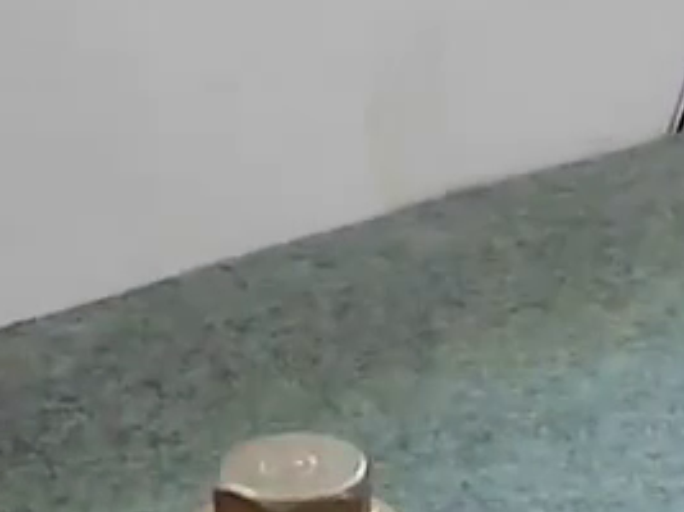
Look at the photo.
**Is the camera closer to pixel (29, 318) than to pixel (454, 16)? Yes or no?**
Yes.

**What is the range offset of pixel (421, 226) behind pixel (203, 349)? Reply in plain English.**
Roughly 10.4 cm farther from the camera.

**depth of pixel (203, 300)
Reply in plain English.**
Looks like 48.1 cm.

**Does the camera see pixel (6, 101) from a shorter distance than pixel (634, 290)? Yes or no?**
Yes.

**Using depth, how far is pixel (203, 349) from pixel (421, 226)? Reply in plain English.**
I'd say 14.8 cm.

